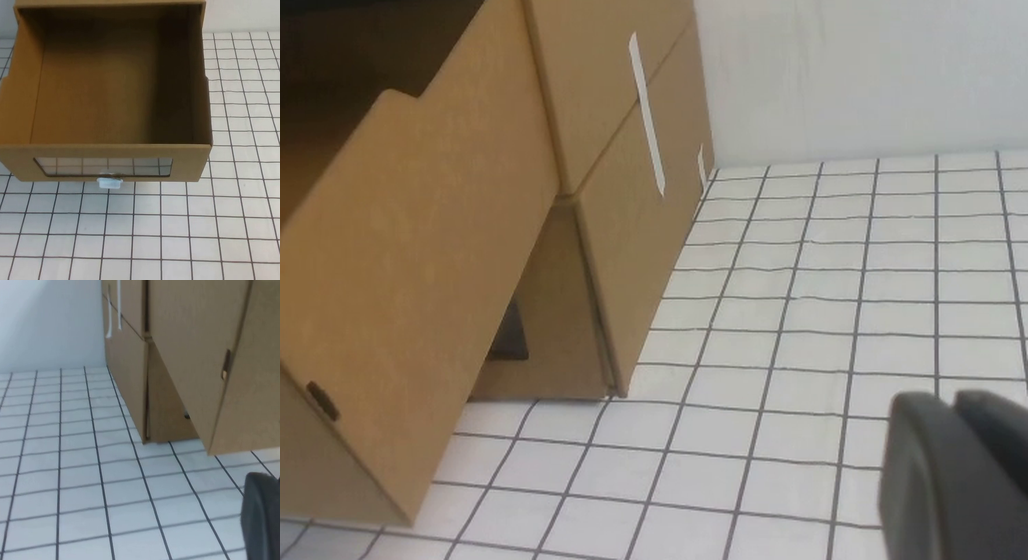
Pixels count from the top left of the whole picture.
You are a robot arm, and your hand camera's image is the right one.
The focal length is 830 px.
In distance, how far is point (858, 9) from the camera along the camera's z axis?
2.276ft

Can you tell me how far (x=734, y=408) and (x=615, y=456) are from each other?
7.6 centimetres

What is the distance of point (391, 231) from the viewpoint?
0.300 meters

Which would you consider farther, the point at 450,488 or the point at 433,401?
the point at 450,488

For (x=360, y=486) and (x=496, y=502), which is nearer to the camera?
(x=360, y=486)

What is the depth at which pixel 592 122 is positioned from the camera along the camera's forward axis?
1.534 feet

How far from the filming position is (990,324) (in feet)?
1.719

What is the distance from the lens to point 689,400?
1.654 ft

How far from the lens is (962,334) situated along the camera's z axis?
0.520 meters

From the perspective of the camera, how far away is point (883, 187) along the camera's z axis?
0.702 m

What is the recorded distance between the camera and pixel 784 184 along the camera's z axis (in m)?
0.736

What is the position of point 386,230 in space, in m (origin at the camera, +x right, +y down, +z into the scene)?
(-0.096, -0.018, 0.297)

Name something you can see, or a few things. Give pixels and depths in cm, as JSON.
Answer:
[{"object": "pale wall", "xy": [885, 51], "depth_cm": 70.7}, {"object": "box", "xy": [629, 122], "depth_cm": 53.6}]

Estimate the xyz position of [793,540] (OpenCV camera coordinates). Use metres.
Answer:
(0.067, 0.126, 0.404)

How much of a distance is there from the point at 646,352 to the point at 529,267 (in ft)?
0.400

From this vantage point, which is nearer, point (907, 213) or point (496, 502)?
point (496, 502)

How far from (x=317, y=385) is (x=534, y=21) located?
209 mm

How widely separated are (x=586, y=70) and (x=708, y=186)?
311 millimetres
